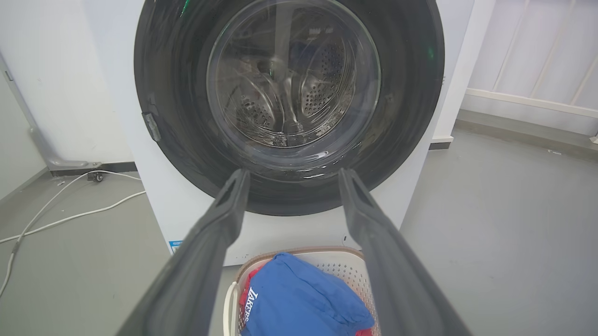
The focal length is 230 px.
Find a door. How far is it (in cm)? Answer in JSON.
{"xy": [406, 93], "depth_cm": 39.4}
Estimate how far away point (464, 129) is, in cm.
152.3
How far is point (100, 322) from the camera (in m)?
0.513
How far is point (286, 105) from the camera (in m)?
0.457
